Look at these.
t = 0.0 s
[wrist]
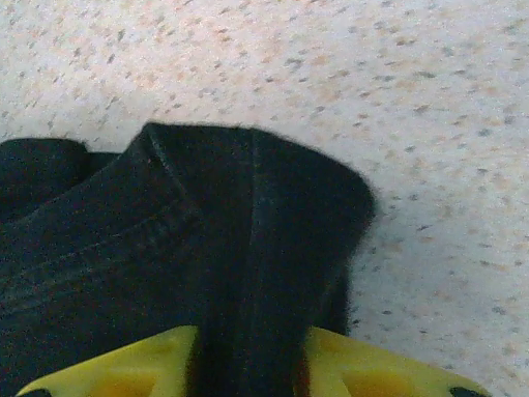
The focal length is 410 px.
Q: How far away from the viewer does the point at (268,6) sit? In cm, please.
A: 15.5 cm
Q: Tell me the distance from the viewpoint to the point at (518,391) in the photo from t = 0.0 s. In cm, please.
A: 12.0 cm
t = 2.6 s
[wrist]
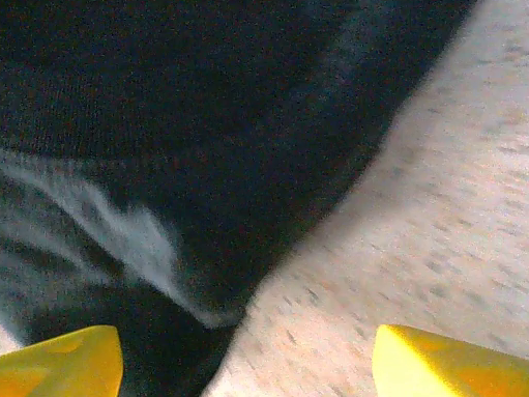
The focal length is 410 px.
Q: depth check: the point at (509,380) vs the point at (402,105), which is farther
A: the point at (402,105)
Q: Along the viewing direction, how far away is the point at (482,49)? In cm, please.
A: 11.7 cm
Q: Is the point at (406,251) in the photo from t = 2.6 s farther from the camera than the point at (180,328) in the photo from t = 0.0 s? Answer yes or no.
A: yes
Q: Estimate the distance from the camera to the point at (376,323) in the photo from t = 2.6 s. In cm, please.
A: 12.5 cm
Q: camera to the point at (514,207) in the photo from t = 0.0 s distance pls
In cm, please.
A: 12.3 cm
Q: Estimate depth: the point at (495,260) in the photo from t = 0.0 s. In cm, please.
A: 12.4 cm
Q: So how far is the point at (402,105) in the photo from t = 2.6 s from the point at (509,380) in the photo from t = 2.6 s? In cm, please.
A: 7.9 cm
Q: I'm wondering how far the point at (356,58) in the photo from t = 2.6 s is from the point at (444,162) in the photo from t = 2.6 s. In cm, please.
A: 4.0 cm
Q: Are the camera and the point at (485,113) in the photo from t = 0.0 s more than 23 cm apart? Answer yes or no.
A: no
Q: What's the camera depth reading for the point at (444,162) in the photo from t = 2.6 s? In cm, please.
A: 12.0 cm
